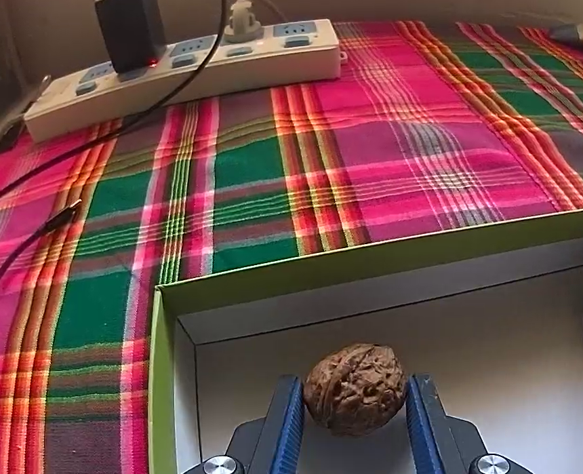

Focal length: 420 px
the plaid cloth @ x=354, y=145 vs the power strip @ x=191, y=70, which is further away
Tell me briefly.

Probably the power strip.

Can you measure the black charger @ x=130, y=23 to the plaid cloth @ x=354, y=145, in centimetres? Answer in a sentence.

My estimate is 19.3 cm.

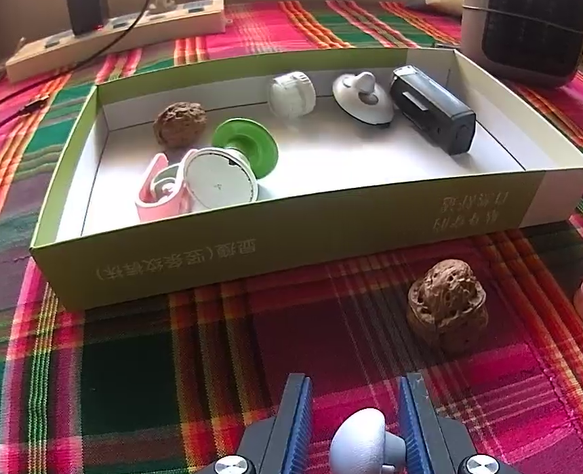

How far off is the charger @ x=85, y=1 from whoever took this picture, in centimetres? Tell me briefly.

Roughly 36.0 cm.

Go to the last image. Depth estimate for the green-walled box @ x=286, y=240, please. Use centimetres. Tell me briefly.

About 14.9 cm from the camera.

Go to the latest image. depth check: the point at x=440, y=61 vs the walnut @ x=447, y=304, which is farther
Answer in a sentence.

It would be the point at x=440, y=61.

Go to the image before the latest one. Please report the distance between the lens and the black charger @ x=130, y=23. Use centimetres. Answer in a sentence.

It's roughly 26.3 cm from the lens.

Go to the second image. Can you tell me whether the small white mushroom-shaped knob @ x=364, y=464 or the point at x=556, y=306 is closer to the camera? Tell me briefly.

Closer: the small white mushroom-shaped knob @ x=364, y=464

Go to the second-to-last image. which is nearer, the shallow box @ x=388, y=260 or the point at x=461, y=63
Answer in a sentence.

Pretty sure it's the shallow box @ x=388, y=260.

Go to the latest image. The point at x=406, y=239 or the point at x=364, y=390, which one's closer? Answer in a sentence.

The closer one is the point at x=364, y=390.

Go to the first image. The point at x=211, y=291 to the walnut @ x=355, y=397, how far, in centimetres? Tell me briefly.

~5.4 cm

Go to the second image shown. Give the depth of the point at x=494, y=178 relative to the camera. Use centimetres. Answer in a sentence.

That's 14.9 cm.

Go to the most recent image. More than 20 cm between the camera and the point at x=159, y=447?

no

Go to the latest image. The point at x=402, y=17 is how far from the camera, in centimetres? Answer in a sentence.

I'd say 46.2 cm.

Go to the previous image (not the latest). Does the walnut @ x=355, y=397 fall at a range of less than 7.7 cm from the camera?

no

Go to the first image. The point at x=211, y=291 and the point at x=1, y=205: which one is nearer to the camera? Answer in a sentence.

Pretty sure it's the point at x=211, y=291.

